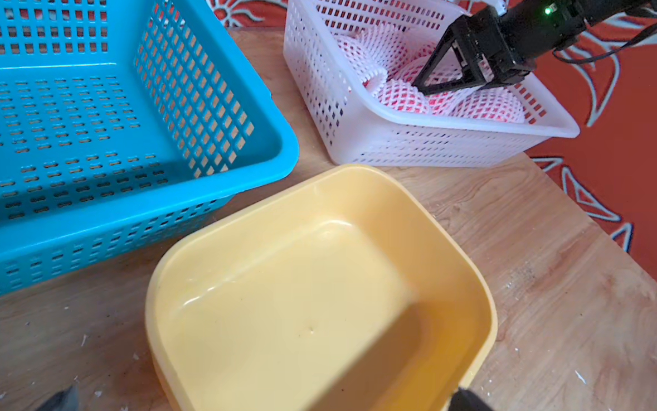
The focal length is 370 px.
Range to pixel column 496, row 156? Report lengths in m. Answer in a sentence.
The distance between the lens and pixel column 496, row 156 is 0.532m.

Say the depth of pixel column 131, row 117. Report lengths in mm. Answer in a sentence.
Pixel column 131, row 117 is at a depth of 318mm.

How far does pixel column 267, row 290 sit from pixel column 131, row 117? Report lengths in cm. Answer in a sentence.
Pixel column 131, row 117 and pixel column 267, row 290 are 19.3cm apart.

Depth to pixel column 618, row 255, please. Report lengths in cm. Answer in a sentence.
In camera coordinates, pixel column 618, row 255 has a depth of 60.6cm.

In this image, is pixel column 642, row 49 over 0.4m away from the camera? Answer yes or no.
Yes

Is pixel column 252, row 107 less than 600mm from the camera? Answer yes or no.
Yes

